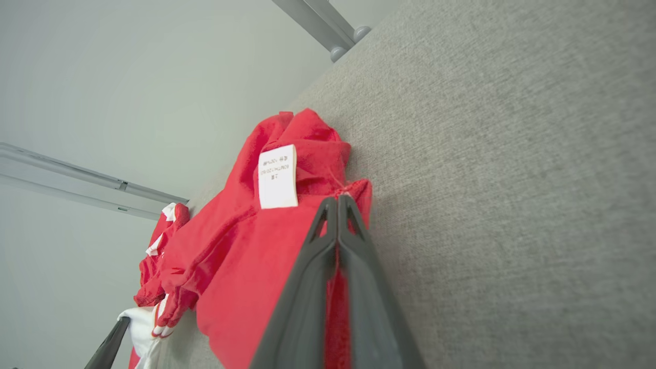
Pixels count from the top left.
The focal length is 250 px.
distance camera to the point at (447,178): 4.7 inches
camera range to the point at (299,163): 5.7 inches
the point at (224,157) depth value: 36.1 inches
viewer distance to the point at (204,129): 31.6 inches
measured depth of the point at (157,206): 43.2 inches
measured distance the point at (157,206) to the point at (204,129): 21.0 inches
